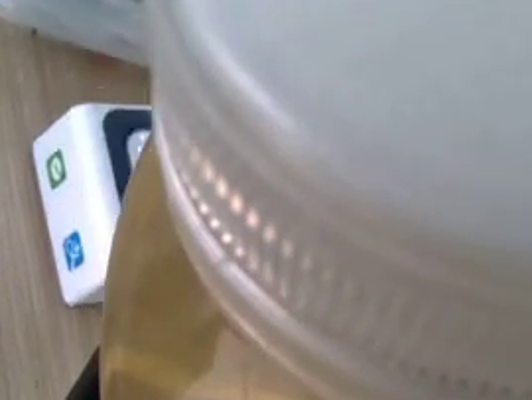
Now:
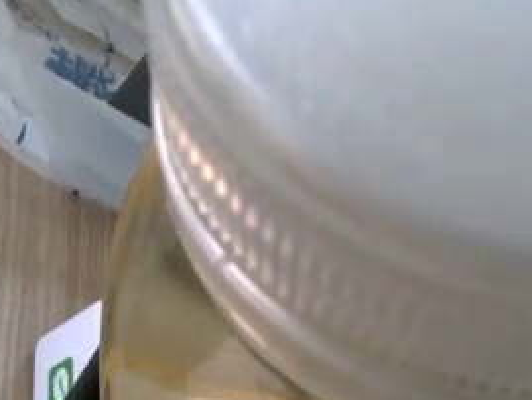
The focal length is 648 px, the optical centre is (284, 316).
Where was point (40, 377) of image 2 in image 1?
[40, 167]
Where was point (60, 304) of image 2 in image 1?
[41, 117]
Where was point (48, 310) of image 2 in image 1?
[33, 122]
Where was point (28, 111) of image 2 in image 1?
out of view
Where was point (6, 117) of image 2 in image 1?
out of view
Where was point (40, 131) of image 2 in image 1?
out of view
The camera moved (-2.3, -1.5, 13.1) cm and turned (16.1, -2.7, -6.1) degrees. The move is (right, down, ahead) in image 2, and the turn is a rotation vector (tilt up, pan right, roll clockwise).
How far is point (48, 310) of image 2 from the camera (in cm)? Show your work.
Same point in image 1: (33, 122)
Lens distortion: small
Without the rotation = (33, 122) rotated by (-16.1, 2.7, 6.1) degrees = (89, 289)
Shift in x = 89 - 48 = 41 px
Pixels from centre = 89 - 284 = -195 px
Depth = (focal length * move right - pixels from centre * move ahead) / shift = (648 * (-2.3) - (-195) * 13.1) / 41 = (-1490.4 - (-2554.5)) / 41 = 1064.1 / 41 = 26.0 cm
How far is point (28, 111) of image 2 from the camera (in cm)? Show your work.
Same point in image 1: out of view, so can't triangulate
Depth ≈ 23.4 cm
